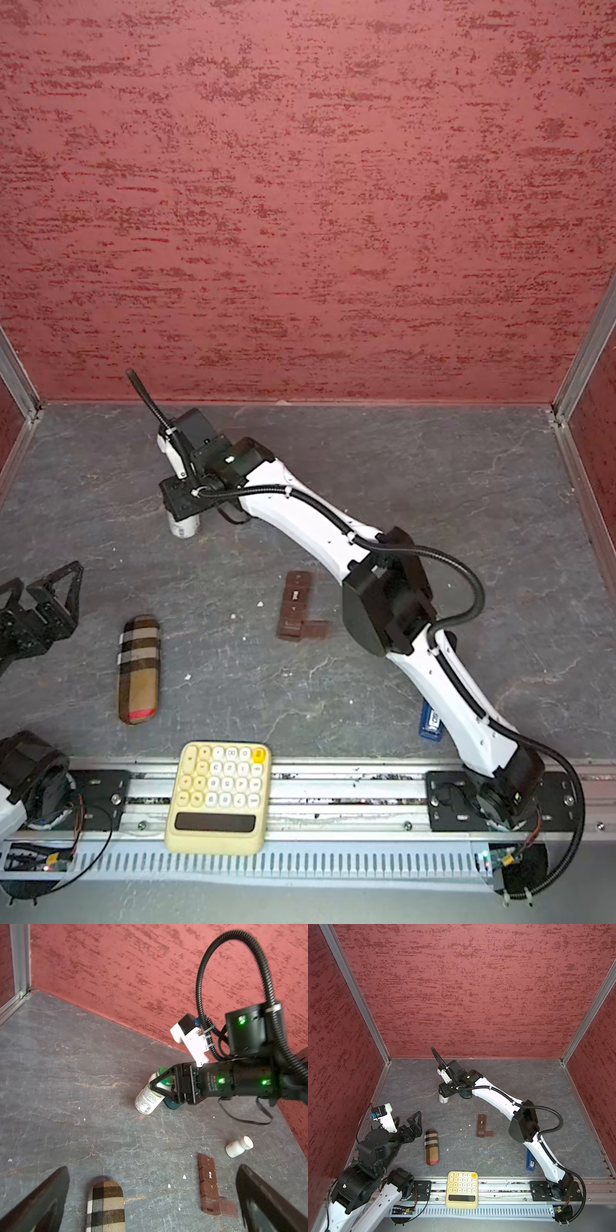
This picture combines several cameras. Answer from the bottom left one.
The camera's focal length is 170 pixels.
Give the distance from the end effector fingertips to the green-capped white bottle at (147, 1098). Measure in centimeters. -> 28.4 centimeters.
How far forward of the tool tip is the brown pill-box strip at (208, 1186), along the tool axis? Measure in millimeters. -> 189 millimeters.
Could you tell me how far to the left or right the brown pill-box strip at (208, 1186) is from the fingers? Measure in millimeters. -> Right 134 millimeters.
